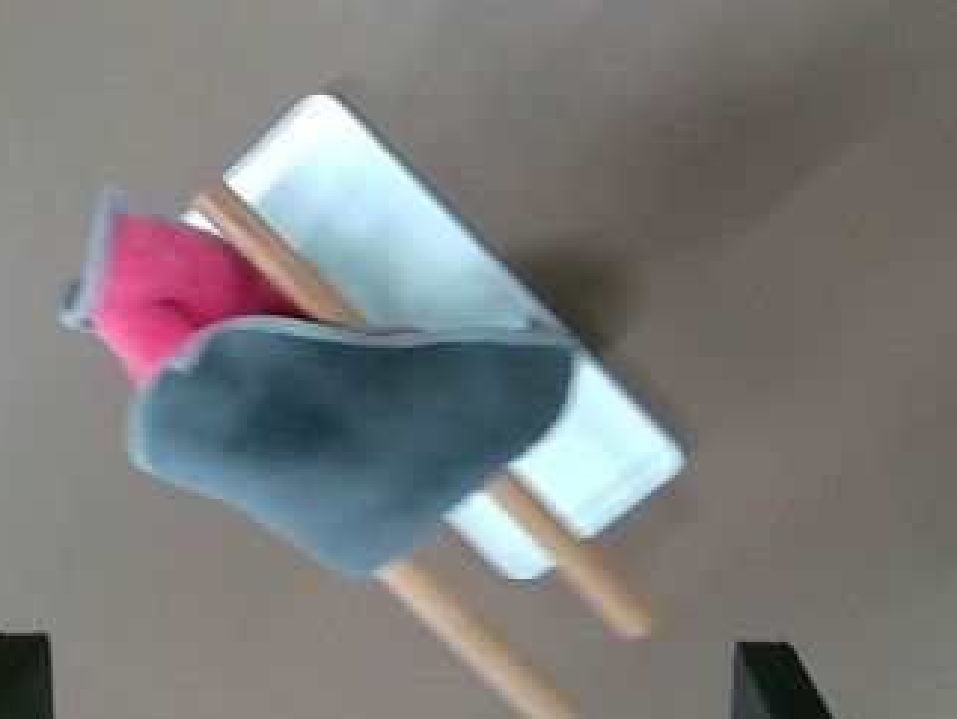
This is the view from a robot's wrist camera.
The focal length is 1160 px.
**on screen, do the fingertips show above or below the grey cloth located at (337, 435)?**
Below.

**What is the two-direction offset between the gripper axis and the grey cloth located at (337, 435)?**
Left by 0.036 m, then down by 0.030 m.

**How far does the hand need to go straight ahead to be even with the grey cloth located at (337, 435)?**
0.230 m.

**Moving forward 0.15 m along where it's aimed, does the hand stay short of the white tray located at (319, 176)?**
Yes.

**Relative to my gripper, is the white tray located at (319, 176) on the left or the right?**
Left.

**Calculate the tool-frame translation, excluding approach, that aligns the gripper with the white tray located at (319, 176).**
Left by 0.057 m, then up by 0.054 m.

